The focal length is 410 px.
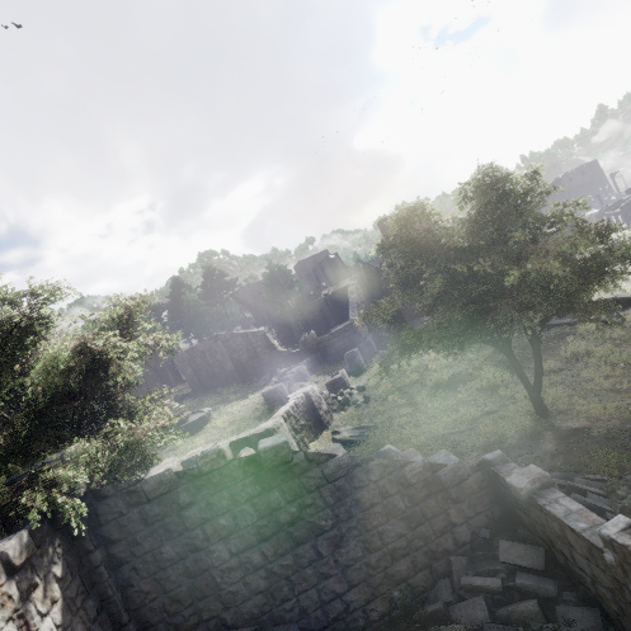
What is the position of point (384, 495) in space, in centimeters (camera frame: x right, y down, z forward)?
(159, 420, 930)

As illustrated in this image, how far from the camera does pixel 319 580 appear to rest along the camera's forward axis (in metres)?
8.95

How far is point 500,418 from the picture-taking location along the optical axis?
17.0 meters

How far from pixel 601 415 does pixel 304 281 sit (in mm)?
60112

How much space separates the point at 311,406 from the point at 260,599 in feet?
45.8

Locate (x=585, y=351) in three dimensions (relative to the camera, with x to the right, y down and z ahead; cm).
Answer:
(1325, 179, 1957)

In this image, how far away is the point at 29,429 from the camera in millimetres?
10020

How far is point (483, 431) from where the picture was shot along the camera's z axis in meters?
16.0

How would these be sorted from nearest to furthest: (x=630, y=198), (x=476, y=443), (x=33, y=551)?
(x=33, y=551) < (x=476, y=443) < (x=630, y=198)

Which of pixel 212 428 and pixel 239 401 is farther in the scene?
pixel 239 401

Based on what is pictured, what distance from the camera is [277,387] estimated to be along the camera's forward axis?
29723 mm

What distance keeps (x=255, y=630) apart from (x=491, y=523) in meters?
5.92

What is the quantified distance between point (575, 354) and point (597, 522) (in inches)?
586

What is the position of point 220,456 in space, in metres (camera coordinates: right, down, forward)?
(-2.07, 3.09, 8.84)

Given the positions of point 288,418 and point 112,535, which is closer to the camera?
point 112,535

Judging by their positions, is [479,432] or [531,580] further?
[479,432]

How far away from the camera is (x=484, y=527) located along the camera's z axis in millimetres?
9602

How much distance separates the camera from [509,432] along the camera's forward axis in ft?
48.9

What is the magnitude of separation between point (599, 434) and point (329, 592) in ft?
32.6

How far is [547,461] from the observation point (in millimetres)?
12598

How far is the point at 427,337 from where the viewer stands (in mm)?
15358

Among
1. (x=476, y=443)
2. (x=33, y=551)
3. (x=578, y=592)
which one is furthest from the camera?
(x=476, y=443)

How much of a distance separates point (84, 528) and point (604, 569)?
9439 mm
